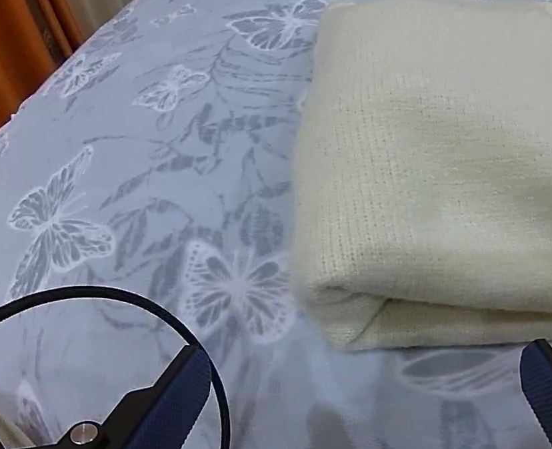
<question>Which one is deeper in the image, the bed at (151,169) or the surface at (428,66)?</question>
<answer>bed at (151,169)</answer>
<question>Check which of the surface at (147,27) and the surface at (470,429) is farther from the camera.</question>
<answer>surface at (147,27)</answer>
<question>Which is farther out, the surface at (275,186) or the surface at (457,366)?</question>
<answer>surface at (275,186)</answer>
